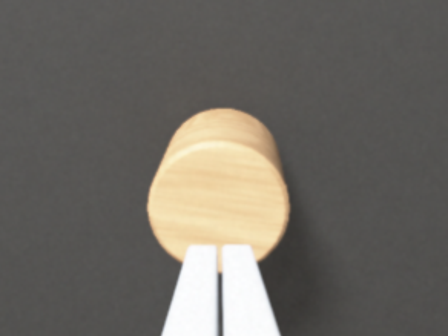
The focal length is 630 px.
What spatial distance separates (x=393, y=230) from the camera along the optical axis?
190 mm

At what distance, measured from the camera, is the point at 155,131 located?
18.3 centimetres

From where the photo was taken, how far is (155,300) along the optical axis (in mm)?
199

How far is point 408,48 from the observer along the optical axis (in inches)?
6.87

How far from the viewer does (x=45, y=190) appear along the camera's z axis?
0.19 metres
